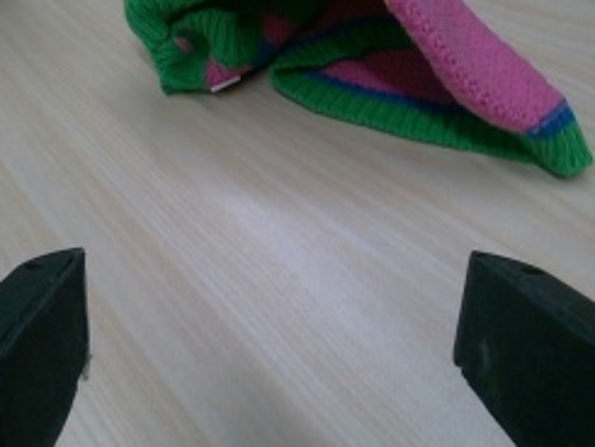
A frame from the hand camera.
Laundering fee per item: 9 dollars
Okay, the spot at pixel column 435, row 275 versus the spot at pixel column 188, row 122: which one's closer to the camera? Return JSON.
Answer: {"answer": "spot at pixel column 435, row 275"}
Does the spot at pixel column 66, row 297 or the spot at pixel column 244, row 195 sit farther from the camera? Return JSON.
Answer: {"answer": "spot at pixel column 244, row 195"}
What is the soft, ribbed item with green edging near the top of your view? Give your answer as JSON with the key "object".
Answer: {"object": "knitted garment"}
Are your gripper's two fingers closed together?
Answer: No, they're apart.
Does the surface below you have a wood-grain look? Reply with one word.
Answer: Yes
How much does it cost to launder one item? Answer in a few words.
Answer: 9 dollars
